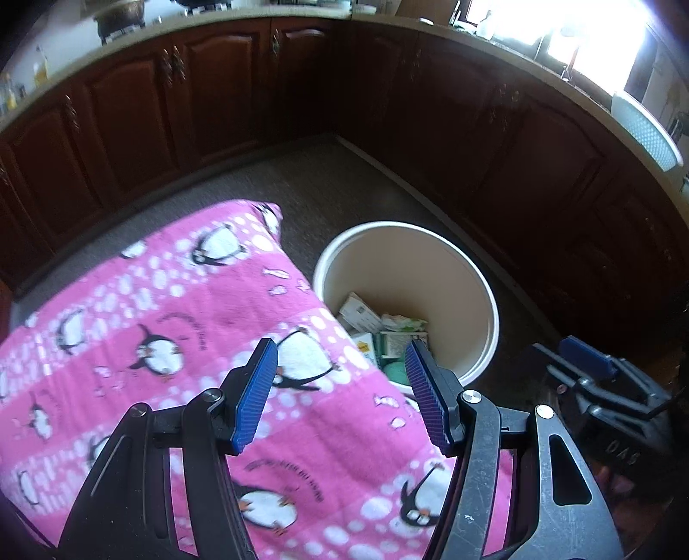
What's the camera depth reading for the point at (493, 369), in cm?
75.7 cm
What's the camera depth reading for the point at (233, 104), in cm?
87.5 cm
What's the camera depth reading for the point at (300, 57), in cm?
85.8 cm
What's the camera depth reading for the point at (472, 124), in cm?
73.8 cm
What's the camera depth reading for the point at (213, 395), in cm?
7.0 cm
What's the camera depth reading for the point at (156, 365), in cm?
16.8 cm
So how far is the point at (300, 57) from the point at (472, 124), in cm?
79.2 cm
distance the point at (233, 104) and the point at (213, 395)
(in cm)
120.1 cm
